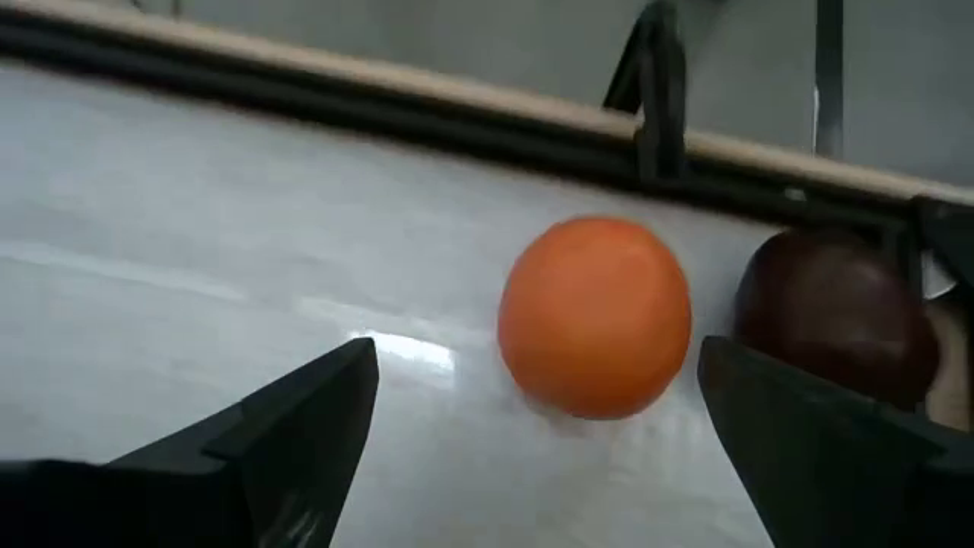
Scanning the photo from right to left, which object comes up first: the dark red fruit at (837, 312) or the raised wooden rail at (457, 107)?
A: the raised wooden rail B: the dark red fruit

B

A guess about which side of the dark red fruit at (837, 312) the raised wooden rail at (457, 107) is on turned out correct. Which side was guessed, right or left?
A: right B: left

B

